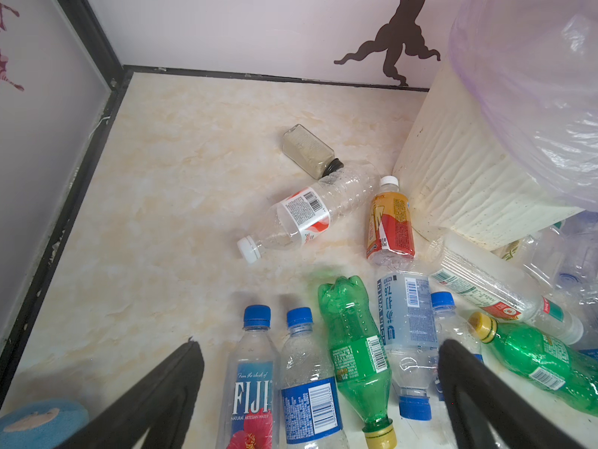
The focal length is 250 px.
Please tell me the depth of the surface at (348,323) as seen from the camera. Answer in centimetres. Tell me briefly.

The surface at (348,323) sits about 27.4cm away.

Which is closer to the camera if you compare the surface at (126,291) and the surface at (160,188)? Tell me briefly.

The closer one is the surface at (126,291).

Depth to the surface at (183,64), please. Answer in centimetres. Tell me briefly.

About 52.7cm.

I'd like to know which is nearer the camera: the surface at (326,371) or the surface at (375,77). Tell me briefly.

The closer one is the surface at (326,371).

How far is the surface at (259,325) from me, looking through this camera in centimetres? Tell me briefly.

Around 28.2cm.

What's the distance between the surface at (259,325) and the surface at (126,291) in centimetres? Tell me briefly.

Roughly 17.6cm in a straight line.

